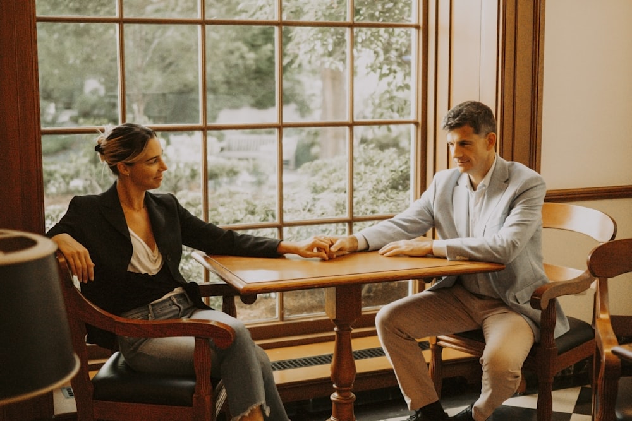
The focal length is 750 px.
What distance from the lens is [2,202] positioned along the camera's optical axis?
2.79 metres

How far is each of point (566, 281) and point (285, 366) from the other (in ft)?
4.21

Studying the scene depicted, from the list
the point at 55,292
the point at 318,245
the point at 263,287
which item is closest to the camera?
the point at 55,292

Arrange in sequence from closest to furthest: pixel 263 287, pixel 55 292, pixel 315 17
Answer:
pixel 55 292, pixel 263 287, pixel 315 17

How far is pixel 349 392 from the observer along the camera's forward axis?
2.73m

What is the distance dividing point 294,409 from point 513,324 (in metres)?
1.09

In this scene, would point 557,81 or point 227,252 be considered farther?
point 557,81

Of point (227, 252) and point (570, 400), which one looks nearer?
point (227, 252)

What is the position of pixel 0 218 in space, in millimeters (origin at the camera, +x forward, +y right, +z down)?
(2787, -1174, 31)

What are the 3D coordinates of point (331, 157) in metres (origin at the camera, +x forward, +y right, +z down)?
(3.51, 0.07, -0.25)

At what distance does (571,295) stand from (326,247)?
1.66 metres

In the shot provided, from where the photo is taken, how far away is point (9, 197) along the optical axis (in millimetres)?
2793

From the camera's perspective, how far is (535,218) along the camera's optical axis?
2.78m

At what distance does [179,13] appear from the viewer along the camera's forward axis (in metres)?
3.16

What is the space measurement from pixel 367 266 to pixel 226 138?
41.0 inches

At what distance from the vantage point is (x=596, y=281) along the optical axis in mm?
2590

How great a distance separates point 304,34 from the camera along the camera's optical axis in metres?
3.39

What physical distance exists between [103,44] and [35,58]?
0.33 meters

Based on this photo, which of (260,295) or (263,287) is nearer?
(263,287)

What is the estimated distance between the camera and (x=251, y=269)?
8.38 feet

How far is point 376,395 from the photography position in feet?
11.3

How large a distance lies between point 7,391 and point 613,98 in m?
3.40

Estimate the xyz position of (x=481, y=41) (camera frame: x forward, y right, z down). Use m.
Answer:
(3.41, 0.75, -0.77)
